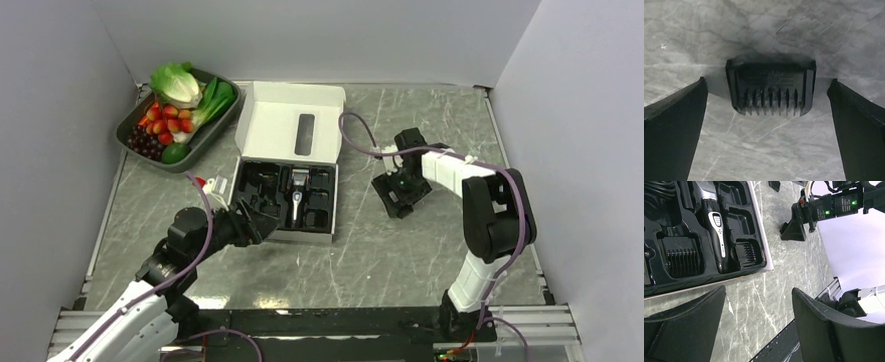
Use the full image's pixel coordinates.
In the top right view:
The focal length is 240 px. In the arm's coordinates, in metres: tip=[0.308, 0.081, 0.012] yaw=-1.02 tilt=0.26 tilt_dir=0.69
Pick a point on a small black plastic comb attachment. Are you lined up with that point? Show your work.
Small black plastic comb attachment: pixel (771, 86)
Spot straight below the gripper: (767, 87)
Gap right in the picture ≈ 0.003 m
Gap up in the picture ≈ 0.007 m
Picture right, in the arm's axes = (cos(yaw), sin(yaw)) = (cos(-1.02), sin(-1.02)) = (0.523, -0.852)
Picture up, in the arm's axes = (-sin(yaw), cos(yaw)) = (0.852, 0.523)
Move = gap right × picture right + gap up × picture up = 0.003 × (0.523, -0.852) + 0.007 × (0.852, 0.523) = (0.008, 0.001) m
New position = tip + move = (0.308, 0.081) + (0.008, 0.001) = (0.316, 0.082) m
Distance to move = √(0.008² + 0.001²) = 0.008 m
Lined up (within 0.02 m)? 0.008 < 0.02, so yes
